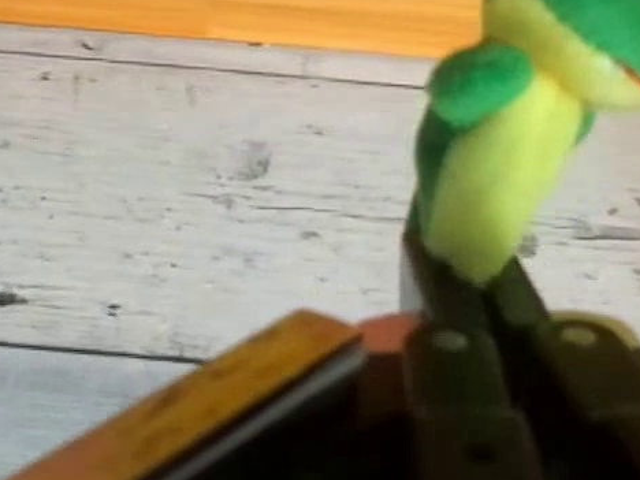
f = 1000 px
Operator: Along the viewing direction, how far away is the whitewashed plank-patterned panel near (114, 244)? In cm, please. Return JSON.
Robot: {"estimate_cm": 28.4}
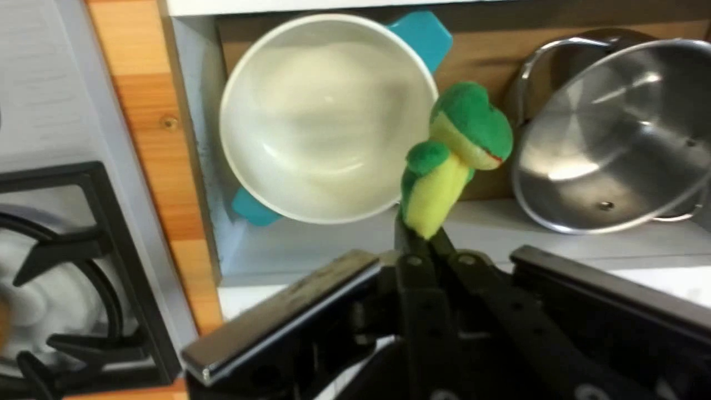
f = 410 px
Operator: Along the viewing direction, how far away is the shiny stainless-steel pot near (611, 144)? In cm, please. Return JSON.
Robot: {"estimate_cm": 27.9}
